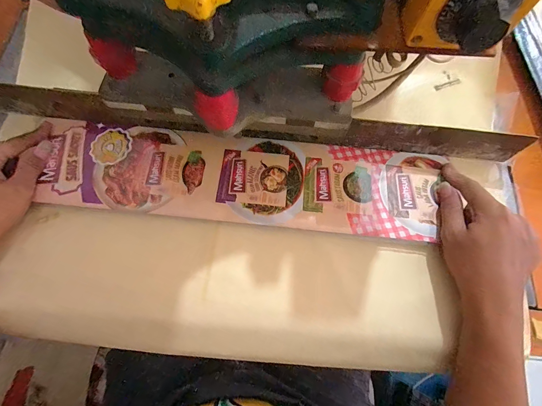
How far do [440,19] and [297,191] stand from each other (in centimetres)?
21.4

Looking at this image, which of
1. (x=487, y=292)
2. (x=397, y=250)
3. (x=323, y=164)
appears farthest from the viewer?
(x=323, y=164)

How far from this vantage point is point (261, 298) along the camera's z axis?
0.320m

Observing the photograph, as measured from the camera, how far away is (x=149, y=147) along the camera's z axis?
0.372 m

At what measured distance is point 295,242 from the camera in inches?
13.06

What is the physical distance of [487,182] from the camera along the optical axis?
0.369 metres

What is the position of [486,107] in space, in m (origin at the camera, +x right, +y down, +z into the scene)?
(0.299, -0.133, 0.384)

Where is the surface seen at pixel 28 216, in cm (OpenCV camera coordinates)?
(-29.5, 1.6, 33.6)

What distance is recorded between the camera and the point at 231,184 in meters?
0.353

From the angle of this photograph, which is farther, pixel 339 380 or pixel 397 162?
pixel 339 380

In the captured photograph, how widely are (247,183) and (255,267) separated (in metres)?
0.106

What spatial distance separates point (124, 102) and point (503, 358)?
47.1 cm

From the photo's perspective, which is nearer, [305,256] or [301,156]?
[305,256]

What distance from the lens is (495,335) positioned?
27.6 cm

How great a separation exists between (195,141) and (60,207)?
185 millimetres

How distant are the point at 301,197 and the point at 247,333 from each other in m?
0.171

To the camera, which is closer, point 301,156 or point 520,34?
point 301,156

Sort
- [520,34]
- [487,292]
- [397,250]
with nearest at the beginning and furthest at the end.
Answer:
[487,292] < [397,250] < [520,34]

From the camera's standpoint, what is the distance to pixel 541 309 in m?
0.327

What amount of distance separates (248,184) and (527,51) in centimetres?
45.4

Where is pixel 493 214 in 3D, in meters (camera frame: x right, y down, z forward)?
(0.233, 0.012, 0.290)

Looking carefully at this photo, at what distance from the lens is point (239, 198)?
34.7 centimetres

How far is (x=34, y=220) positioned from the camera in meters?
0.339
